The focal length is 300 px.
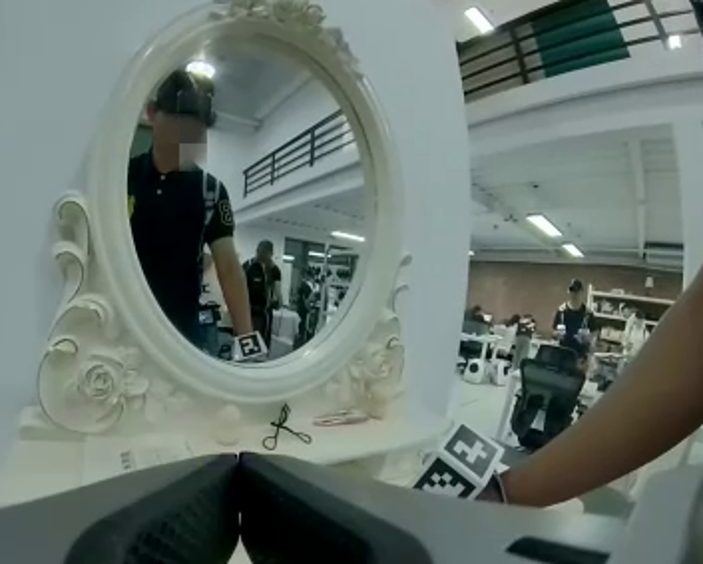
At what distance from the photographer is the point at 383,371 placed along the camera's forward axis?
2.058ft

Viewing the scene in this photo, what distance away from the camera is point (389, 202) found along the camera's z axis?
2.111 feet

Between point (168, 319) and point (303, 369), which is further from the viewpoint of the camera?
point (303, 369)

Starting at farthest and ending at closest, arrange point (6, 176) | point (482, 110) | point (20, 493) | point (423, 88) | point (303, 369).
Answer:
point (482, 110) > point (423, 88) > point (303, 369) > point (6, 176) > point (20, 493)

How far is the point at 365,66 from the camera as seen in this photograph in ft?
2.04

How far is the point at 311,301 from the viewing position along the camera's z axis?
0.57 metres

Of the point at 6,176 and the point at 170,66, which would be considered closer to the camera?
the point at 6,176

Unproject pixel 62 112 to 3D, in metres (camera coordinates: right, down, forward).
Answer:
(-0.347, -0.241, 0.246)

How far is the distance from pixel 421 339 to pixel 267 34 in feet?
2.41

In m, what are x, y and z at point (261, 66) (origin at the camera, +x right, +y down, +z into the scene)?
(-0.129, -0.385, 0.465)

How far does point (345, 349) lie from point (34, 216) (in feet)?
1.78

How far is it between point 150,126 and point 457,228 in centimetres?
81.1

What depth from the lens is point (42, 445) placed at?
21.1 centimetres

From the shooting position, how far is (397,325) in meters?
0.67

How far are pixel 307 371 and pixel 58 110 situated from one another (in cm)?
55.4

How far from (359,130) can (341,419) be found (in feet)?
1.87

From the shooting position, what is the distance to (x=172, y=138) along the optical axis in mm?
369

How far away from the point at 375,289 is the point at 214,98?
45.3cm

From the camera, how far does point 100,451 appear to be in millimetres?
252

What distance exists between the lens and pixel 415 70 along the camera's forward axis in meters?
0.78

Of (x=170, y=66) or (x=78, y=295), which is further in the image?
(x=170, y=66)

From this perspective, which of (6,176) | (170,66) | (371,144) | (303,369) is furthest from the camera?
(371,144)

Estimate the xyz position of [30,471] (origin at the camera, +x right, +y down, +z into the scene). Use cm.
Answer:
(-33.6, 21.7, 16.7)
